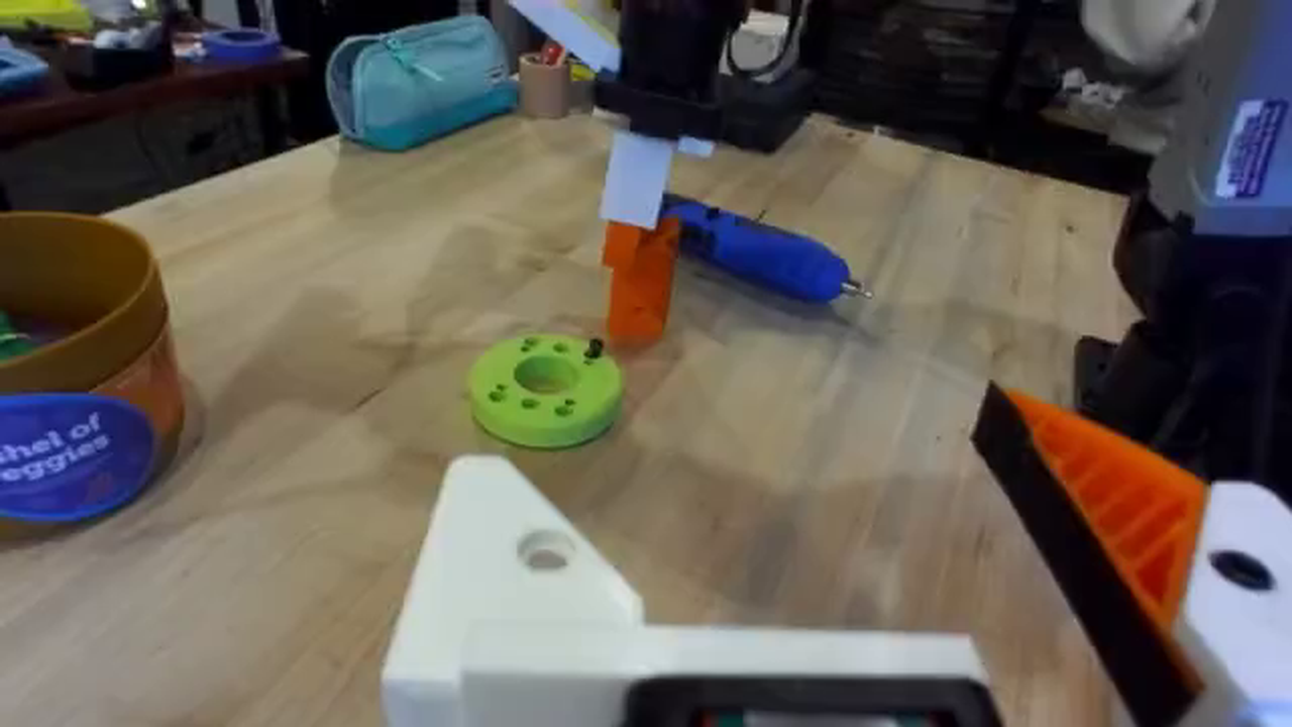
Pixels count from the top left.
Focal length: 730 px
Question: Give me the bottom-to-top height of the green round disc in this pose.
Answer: It's 2.2 cm tall.

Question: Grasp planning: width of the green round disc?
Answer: Looks like 8.4 cm.

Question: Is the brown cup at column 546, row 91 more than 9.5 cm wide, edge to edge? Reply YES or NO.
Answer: NO

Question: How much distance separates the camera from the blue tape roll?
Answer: Roughly 129.5 cm from the viewpoint.

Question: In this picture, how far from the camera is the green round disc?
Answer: Somewhere near 43.9 cm.

